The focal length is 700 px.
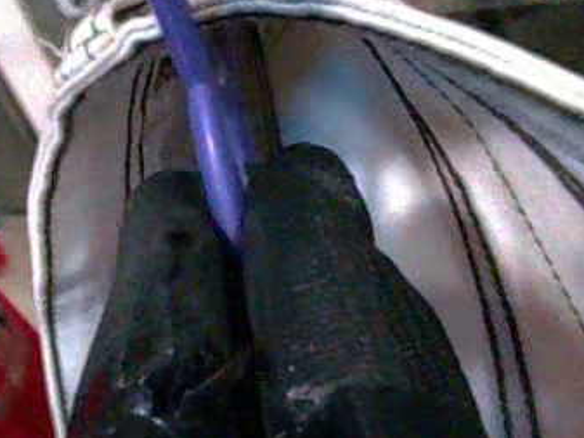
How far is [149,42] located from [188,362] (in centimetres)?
4.7

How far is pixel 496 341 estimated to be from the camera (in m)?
0.12

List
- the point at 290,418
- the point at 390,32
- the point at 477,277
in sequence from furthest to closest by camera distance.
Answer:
1. the point at 477,277
2. the point at 390,32
3. the point at 290,418

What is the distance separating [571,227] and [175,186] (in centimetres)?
5.8

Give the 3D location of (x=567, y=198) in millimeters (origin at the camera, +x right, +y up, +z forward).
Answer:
(38, 3, 105)

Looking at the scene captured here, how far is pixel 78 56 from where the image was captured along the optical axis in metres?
0.10

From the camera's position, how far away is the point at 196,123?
83mm

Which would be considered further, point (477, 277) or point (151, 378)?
point (477, 277)

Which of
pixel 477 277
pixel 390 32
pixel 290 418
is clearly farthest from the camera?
pixel 477 277

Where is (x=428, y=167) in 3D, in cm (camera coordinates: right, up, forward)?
(2.3, 0.9, 12.1)

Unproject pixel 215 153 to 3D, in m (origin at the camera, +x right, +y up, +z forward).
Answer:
(-0.009, 0.008, 0.082)

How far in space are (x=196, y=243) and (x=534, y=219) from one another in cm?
5.9

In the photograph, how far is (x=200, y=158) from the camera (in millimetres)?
82

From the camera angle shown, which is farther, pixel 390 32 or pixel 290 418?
pixel 390 32

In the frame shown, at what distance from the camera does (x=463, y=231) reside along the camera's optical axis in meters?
0.12

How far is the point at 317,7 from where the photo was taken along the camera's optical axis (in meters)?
0.08

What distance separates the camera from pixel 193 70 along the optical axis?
0.269 feet

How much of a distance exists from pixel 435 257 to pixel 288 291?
6.2 centimetres

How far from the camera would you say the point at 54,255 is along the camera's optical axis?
11.4 centimetres

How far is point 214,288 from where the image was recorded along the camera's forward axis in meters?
0.07
